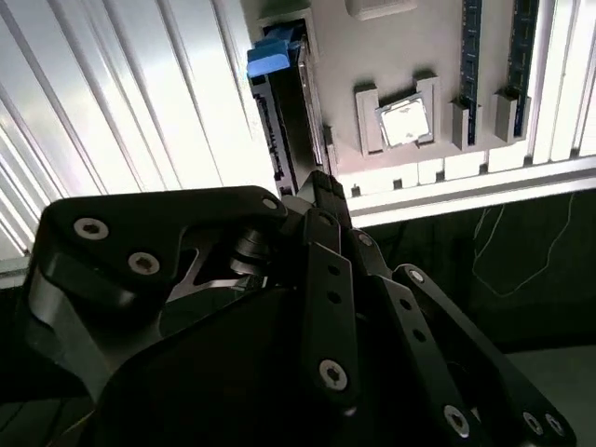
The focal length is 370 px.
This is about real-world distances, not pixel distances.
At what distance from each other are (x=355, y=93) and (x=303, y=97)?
0.16 metres

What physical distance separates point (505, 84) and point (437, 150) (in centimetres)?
7.1

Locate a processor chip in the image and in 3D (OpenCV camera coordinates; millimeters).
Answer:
[405,122], at (88, -80, 297)

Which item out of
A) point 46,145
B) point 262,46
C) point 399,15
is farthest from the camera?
point 46,145

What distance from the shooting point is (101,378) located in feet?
0.21

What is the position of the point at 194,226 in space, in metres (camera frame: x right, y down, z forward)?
(-0.025, 0.001, 0.090)

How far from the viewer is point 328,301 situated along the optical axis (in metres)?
0.08

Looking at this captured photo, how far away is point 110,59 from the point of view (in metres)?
0.29

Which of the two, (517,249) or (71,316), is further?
(517,249)

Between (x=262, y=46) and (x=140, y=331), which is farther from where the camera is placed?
(x=262, y=46)

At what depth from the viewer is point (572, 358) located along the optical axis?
1.64m

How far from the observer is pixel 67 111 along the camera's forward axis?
31.4cm

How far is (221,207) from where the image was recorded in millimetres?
100

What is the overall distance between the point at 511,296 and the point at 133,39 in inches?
66.87

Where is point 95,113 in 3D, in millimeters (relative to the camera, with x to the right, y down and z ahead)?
(-174, -94, 315)

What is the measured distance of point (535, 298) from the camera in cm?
155.5

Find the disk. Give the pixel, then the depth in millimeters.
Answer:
(280,122), 162 millimeters

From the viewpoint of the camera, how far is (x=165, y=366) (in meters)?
0.06

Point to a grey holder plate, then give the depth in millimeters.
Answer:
[372,56], 283 millimeters

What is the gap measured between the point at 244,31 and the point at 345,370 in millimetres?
280
